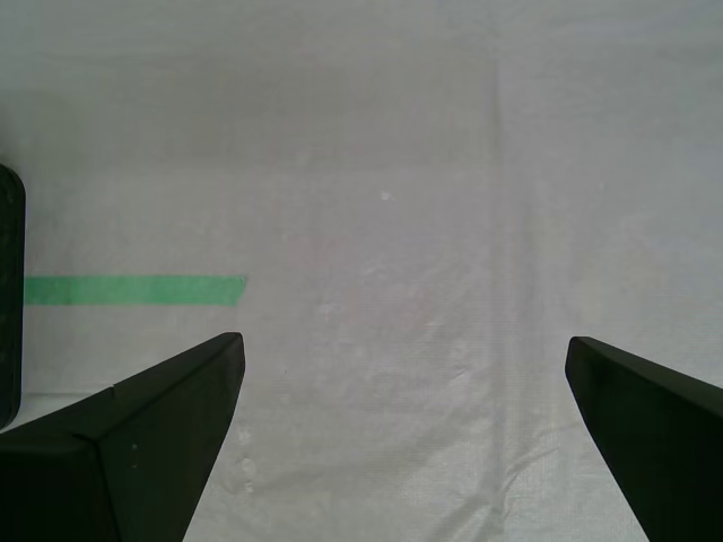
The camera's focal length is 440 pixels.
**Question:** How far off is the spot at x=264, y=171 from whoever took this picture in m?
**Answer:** 0.284 m

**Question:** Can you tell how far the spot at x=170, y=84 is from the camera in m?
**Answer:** 0.286 m

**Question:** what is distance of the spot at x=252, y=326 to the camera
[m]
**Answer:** 0.283 m

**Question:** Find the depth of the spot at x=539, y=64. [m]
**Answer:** 0.281 m

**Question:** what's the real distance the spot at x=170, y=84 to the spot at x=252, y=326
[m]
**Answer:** 0.170 m

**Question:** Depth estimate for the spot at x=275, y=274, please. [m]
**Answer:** 0.283 m

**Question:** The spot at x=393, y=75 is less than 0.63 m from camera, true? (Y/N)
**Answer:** Y

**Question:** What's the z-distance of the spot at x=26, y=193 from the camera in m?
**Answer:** 0.287 m

